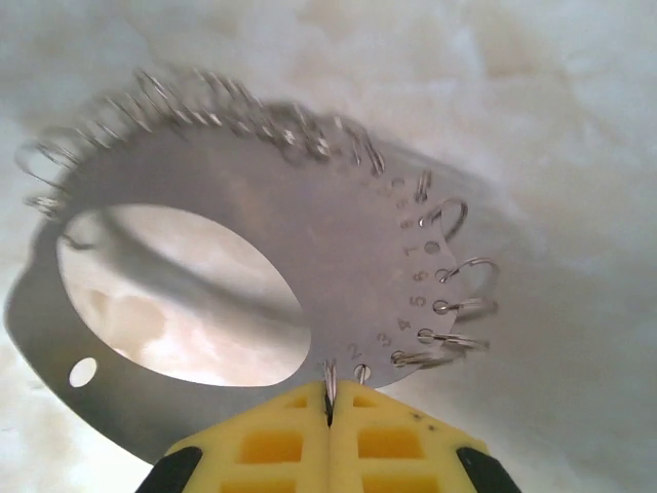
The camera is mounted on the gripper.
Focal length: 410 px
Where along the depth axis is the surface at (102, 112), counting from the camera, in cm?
The surface at (102, 112) sits about 19.4 cm away.
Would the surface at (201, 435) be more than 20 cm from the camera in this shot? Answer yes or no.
no
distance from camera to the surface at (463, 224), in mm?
The camera is 155 mm from the surface at (463, 224).
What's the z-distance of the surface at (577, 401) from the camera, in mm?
137 mm.
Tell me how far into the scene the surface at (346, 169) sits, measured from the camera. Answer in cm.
The surface at (346, 169) sits about 16.4 cm away.
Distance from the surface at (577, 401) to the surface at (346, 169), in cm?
Around 11.8 cm, point to point.
